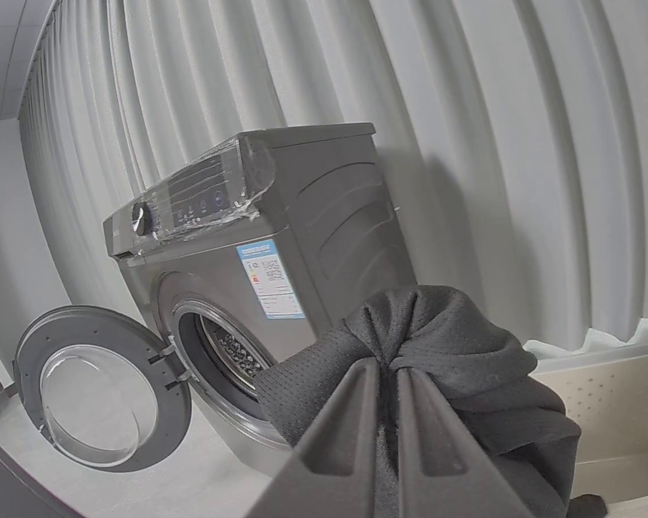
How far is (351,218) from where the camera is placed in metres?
0.504

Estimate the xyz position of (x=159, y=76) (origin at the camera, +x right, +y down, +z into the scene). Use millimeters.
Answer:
(-777, -769, 1112)

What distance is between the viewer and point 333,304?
42.5 cm

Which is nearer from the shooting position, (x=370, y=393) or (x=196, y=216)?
(x=370, y=393)

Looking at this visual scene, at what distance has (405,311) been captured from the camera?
89 mm

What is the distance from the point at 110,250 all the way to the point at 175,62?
0.888 meters

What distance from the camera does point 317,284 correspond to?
403mm

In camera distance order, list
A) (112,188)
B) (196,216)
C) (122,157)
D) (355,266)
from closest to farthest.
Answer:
1. (196,216)
2. (355,266)
3. (122,157)
4. (112,188)

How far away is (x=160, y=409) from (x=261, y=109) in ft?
3.070

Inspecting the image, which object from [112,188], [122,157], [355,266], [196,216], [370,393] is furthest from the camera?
[112,188]

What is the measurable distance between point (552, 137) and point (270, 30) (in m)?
0.887

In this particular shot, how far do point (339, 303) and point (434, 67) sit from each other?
2.010 feet

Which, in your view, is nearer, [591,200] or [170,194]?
[170,194]

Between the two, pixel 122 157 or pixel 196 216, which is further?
pixel 122 157

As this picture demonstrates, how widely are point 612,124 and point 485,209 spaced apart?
0.406 m

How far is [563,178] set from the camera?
56.7cm

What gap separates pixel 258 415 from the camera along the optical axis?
66.8cm

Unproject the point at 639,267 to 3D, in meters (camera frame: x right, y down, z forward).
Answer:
(0.860, 0.069, 0.545)

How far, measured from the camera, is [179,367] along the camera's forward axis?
0.723m

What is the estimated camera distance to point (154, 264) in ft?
1.860

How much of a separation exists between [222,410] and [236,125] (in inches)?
37.09

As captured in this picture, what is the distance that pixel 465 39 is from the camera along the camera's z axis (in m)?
0.590

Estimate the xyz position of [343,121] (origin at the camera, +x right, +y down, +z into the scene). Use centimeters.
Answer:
(5.1, -42.2, 85.2)
